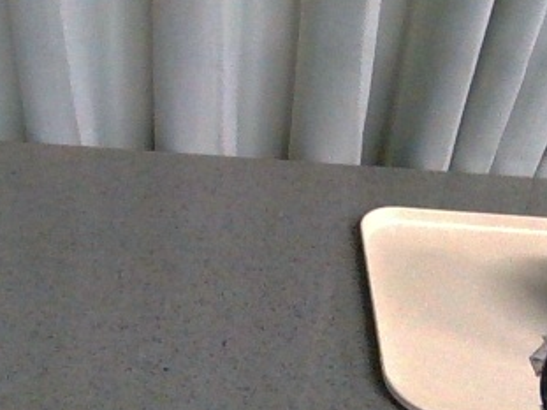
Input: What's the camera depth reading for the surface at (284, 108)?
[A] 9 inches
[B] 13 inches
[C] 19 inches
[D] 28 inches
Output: D
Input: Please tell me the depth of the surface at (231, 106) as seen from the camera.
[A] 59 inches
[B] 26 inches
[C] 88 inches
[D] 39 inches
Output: B
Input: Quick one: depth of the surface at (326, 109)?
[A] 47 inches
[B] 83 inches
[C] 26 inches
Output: C
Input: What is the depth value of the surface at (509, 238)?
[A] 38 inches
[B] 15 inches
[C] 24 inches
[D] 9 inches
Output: C
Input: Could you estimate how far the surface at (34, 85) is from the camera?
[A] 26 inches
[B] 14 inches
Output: A
